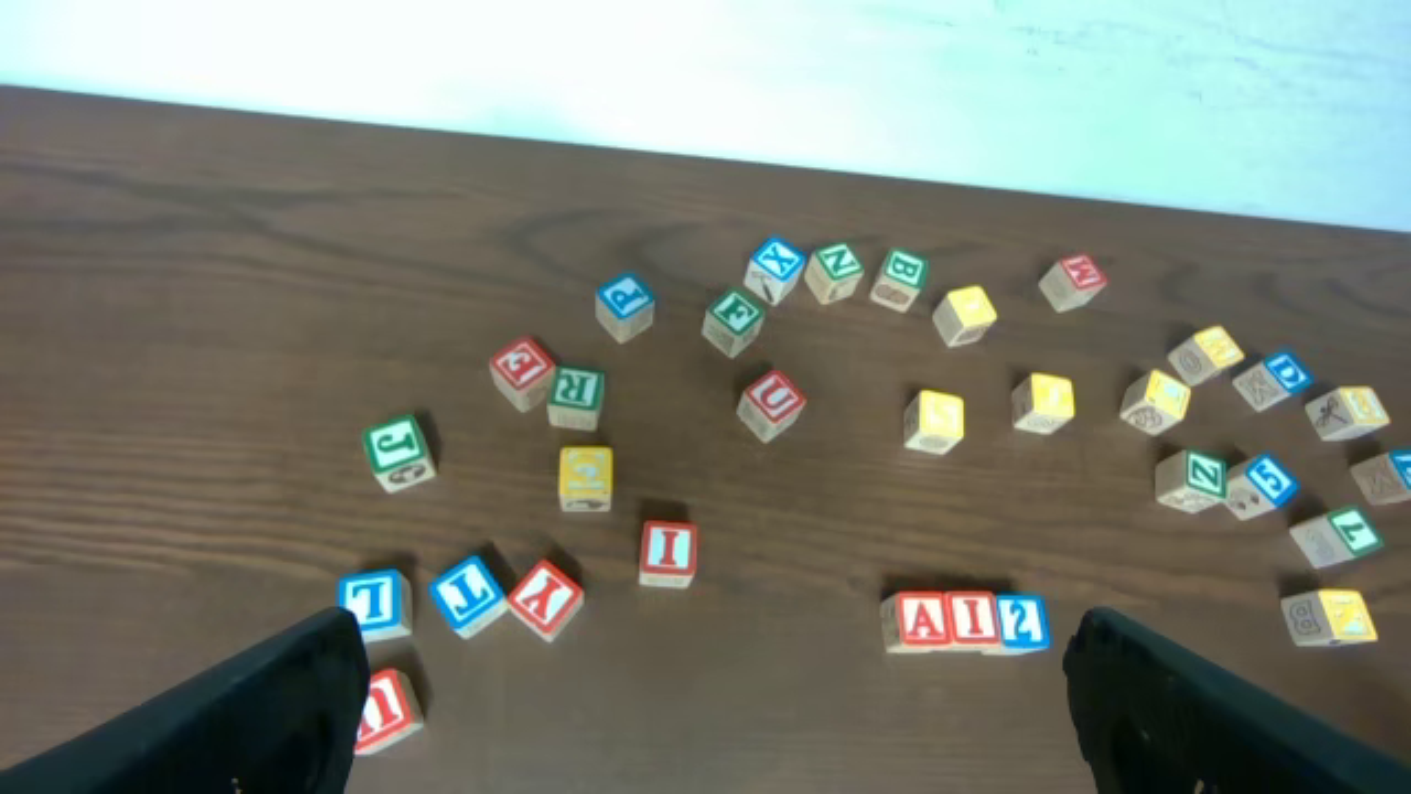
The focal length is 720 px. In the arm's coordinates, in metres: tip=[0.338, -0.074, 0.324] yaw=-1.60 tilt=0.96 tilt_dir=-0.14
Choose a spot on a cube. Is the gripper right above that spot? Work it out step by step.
Cube: pixel (393, 442)
Where the gripper would land: (610, 750)
Error right in the picture ≈ -0.138 m
Error up in the picture ≈ 0.157 m
Picture right, in the arm's axes = (cos(yaw), sin(yaw)) = (cos(-1.60), sin(-1.60)) = (-0.029, -1.000)
Picture up, in the arm's axes = (-sin(yaw), cos(yaw)) = (1.000, -0.029)
Move = error right × picture right + error up × picture up = -0.138 × (-0.029, -1.000) + 0.157 × (1.000, -0.029) = (0.161, 0.133) m
Goal = tip + move = (0.338, -0.074) + (0.161, 0.133) = (0.499, 0.059) m
Distance to move = √(0.161² + 0.133²) = 0.209 m
Lined up (within 0.02 m)? 0.209 ≥ 0.02, so no
